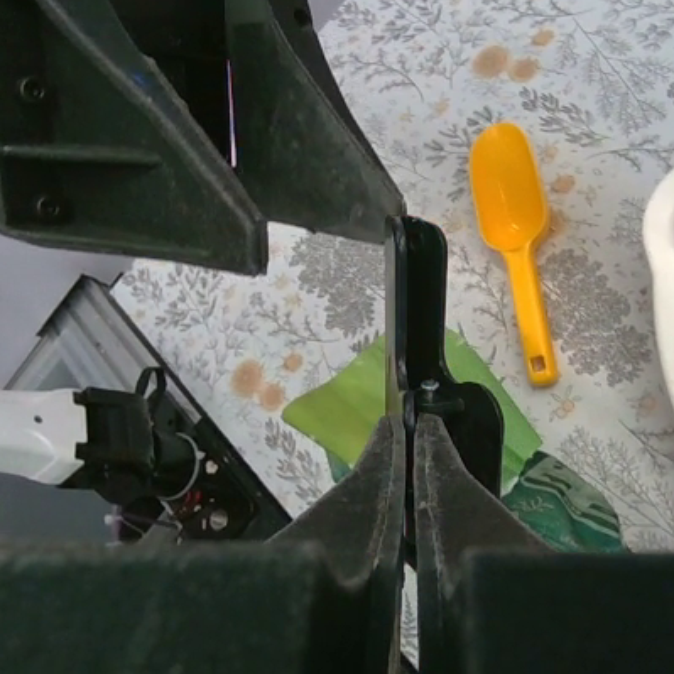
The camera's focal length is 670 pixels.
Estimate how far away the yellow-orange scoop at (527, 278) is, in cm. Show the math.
Physical span ≈ 22.5 cm
Endpoints: (491, 127), (552, 381)
Apparent span = √((552 − 491)² + (381 − 127)²) = 261 px
Distance from the camera = focal length × physical span ÷ apparent span = 670 × 22.5 ÷ 261 = 57.8 cm
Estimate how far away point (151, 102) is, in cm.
15.2
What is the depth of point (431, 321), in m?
0.154
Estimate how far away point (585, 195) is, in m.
0.579
